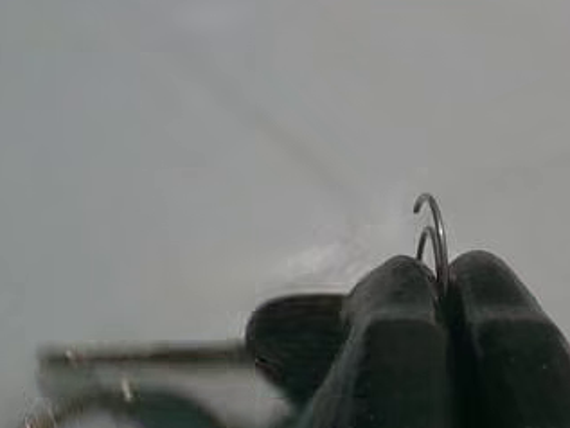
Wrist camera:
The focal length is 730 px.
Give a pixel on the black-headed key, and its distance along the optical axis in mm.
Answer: (267, 346), 144 millimetres
